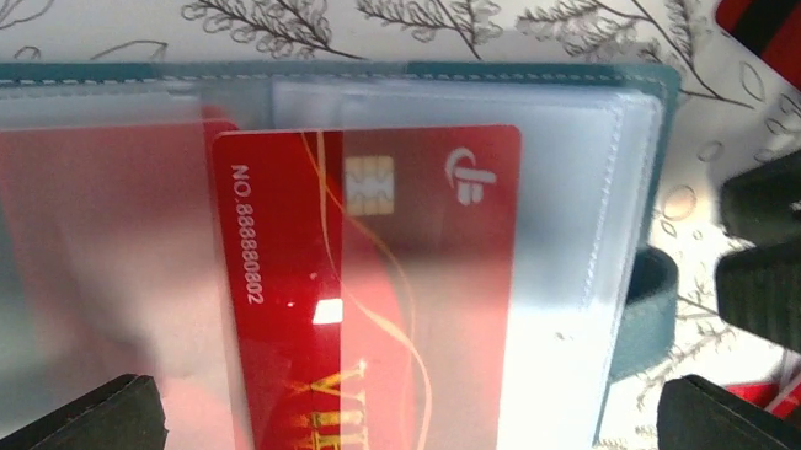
(1) Relative to the hand, does the card holder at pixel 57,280 fall on the left or right? Use a full sentence.
Solution: In this image, the card holder sits on the gripper's left.
(2) Check the distance from my fingertips to the red credit card at pixel 368,213. I need it in centimeters. A rough figure will do. Use a full sentence.
Solution: The gap from the gripper tips to the red credit card at pixel 368,213 is around 3 cm.
(3) How far away does the card holder sit from the point where this was shot (centimeters)? A rough figure will do. Use a full sentence.
Solution: The camera's distance to the card holder comes out to 9 cm.
